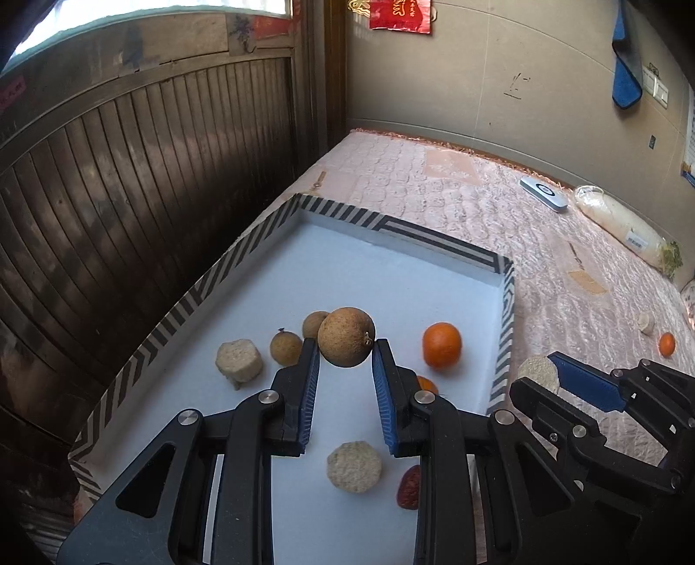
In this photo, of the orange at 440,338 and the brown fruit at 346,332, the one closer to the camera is the brown fruit.
